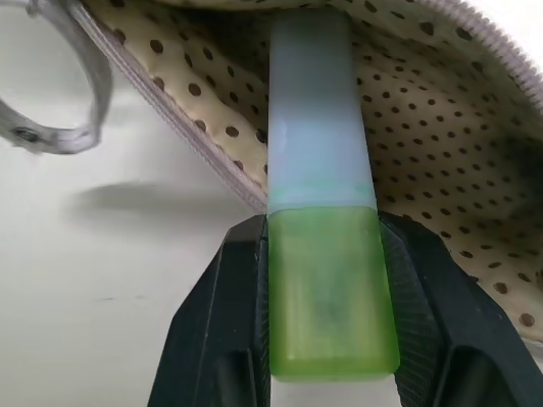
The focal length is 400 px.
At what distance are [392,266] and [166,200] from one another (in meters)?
0.10

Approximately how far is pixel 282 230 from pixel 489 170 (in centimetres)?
7.9

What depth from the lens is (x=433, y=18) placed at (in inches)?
2.86

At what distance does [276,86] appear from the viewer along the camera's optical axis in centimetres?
10.1

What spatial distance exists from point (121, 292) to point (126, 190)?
3.9cm

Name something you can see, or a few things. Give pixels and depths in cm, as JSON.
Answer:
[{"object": "highlighter", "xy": [317, 213], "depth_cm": 8.4}]

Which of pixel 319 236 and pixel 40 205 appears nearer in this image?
pixel 319 236

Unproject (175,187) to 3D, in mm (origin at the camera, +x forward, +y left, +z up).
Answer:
(162, 38, 7)

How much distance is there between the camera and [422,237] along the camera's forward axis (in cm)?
7.8

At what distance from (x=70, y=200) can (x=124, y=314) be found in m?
0.05

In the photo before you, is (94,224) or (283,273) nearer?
(283,273)

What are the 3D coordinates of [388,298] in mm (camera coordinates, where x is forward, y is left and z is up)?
(78, -23, -18)

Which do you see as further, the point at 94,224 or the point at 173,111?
the point at 94,224

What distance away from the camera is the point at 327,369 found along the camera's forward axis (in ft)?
0.24

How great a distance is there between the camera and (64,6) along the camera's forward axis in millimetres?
91

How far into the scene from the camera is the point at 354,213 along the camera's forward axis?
8.4cm

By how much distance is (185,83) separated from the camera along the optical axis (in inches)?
3.87

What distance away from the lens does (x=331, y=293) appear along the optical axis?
76mm
